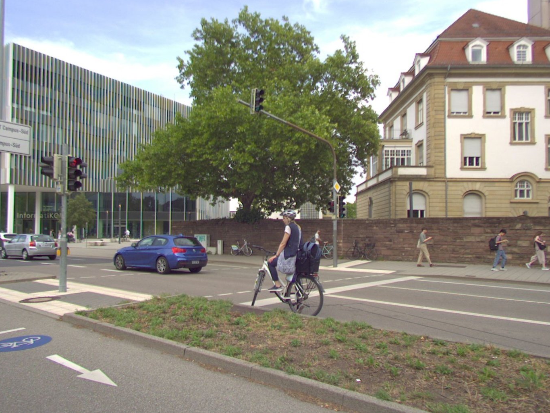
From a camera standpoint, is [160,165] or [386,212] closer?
[160,165]

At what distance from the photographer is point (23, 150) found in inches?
490

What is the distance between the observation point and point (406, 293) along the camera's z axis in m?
10.5

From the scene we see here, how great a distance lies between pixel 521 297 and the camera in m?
10.2

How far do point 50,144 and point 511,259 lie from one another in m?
63.4

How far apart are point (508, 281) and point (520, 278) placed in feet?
2.70

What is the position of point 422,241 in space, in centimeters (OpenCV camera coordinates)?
(672, 157, 1877)

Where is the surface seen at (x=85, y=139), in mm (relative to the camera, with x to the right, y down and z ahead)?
(-31723, -10930, 66007)

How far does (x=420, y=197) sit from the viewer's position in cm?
3491

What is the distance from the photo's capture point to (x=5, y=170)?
55.9 meters

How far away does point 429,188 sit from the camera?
1359 inches

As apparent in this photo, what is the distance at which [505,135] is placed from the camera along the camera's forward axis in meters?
35.0

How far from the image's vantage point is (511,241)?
1928 cm

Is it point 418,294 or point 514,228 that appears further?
point 514,228

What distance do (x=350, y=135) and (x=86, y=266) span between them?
1641 centimetres

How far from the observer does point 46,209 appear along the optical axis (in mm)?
68552

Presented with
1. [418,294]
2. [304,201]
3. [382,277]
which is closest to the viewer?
[418,294]

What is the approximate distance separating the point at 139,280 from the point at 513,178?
3310cm

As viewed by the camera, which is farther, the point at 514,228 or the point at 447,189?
the point at 447,189

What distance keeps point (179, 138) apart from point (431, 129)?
22714 millimetres

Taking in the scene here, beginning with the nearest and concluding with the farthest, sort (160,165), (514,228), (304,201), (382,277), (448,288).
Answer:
(448,288), (382,277), (514,228), (160,165), (304,201)

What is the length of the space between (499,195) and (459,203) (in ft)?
10.9

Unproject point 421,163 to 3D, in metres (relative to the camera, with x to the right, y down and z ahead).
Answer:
(13.39, -3.83, 37.91)
